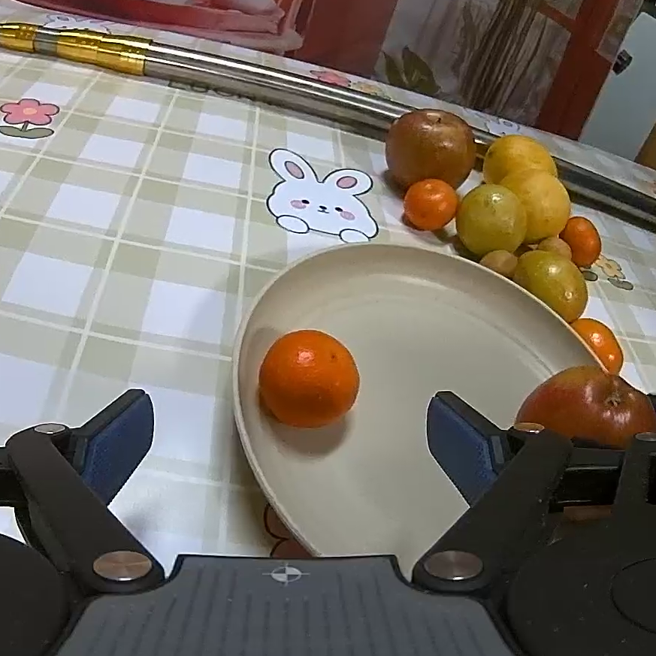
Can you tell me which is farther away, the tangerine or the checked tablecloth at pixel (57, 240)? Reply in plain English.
Seen from the camera, of the tangerine and the checked tablecloth the further one is the checked tablecloth.
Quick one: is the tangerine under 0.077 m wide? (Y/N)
Y
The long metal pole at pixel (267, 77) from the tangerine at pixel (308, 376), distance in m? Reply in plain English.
distance from the long metal pole to the tangerine is roughly 0.30 m
